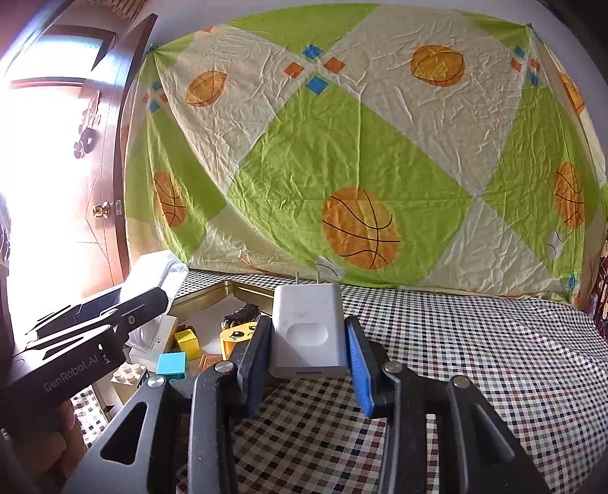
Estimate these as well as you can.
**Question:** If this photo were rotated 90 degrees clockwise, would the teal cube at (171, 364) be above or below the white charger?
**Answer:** above

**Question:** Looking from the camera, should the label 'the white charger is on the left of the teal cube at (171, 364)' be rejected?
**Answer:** yes

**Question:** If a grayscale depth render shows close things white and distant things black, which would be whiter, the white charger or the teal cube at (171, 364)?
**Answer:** the white charger

